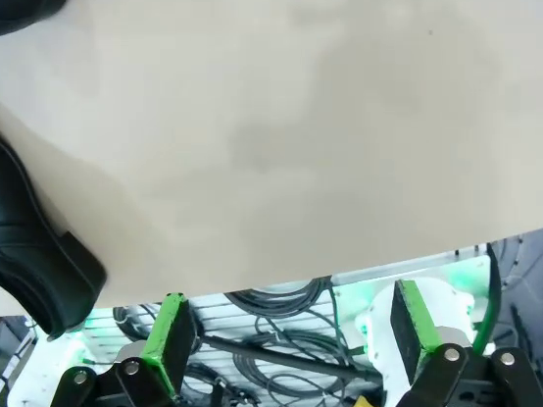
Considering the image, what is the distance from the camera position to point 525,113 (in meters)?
0.208

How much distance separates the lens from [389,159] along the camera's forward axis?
0.819ft

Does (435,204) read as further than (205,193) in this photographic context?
No

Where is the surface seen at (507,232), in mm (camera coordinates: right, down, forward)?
(204, 24, 261)

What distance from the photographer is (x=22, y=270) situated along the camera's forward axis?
0.275 m

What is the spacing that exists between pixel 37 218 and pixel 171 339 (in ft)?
0.968

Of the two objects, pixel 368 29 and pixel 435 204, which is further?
pixel 435 204

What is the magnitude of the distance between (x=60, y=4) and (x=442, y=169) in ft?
1.073

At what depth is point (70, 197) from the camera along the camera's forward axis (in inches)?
12.65

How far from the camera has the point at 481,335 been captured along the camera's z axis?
0.419 m

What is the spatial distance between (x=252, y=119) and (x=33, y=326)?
888 millimetres

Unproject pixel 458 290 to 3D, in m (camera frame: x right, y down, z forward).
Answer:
(0.274, 0.127, 0.463)

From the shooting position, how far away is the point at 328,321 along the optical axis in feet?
1.833

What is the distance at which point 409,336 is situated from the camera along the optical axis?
0.347 feet

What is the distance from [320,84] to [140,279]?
272mm

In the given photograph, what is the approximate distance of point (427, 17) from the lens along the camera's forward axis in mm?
193

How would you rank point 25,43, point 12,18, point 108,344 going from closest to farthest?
point 12,18 → point 25,43 → point 108,344

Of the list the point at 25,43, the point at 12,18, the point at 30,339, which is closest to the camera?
the point at 12,18

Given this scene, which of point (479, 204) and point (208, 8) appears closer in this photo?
point (208, 8)

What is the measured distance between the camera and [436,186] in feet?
0.831

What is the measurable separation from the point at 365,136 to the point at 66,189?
0.284 metres

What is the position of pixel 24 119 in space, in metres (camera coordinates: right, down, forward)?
(-0.241, -0.084, 0.281)

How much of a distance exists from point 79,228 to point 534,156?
43.1cm
